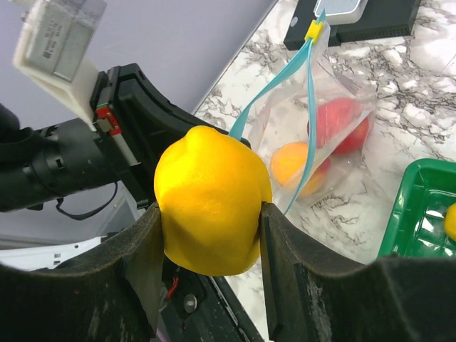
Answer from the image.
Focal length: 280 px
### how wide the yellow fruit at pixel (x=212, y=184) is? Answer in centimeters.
4.9 cm.

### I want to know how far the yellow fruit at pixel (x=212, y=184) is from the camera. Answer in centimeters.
12.1 cm.

